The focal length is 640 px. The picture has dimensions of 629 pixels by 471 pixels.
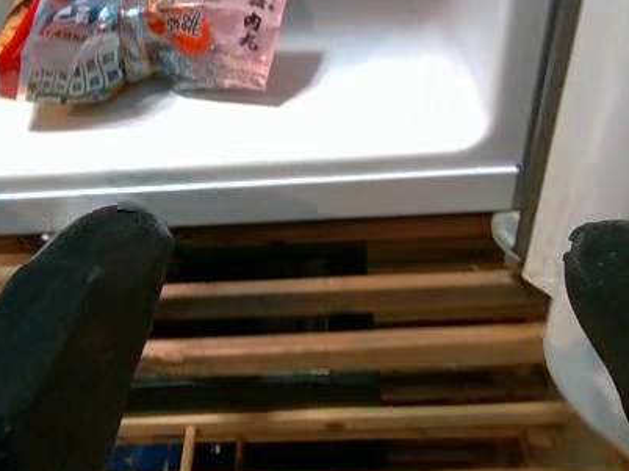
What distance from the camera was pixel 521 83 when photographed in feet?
0.742

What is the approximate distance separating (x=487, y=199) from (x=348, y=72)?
94mm

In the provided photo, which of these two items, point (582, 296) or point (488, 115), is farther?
point (488, 115)

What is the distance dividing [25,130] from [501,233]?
0.710 feet

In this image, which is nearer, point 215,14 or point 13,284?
point 13,284

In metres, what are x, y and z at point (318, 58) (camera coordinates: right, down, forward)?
(0.002, -0.090, 0.314)

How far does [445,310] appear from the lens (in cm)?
25.4

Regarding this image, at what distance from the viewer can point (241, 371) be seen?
0.788ft

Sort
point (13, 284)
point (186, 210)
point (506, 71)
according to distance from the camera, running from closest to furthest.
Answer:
point (13, 284) → point (506, 71) → point (186, 210)

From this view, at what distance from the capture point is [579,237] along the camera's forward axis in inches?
4.03

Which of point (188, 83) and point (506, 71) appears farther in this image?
point (188, 83)

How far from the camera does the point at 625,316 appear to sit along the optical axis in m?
0.087

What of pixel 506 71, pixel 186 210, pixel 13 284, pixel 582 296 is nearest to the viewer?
pixel 13 284

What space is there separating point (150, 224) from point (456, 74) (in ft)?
0.683

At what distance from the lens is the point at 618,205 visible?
0.331 ft

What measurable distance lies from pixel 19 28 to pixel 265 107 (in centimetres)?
10.9

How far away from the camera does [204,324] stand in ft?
0.888

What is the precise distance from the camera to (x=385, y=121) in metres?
0.269

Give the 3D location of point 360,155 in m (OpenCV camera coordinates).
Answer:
(0.019, -0.033, 0.256)

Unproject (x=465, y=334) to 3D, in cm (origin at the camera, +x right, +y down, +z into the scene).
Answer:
(5.4, 3.5, 23.1)

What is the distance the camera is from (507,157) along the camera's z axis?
249mm

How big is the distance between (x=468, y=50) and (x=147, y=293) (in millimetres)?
203
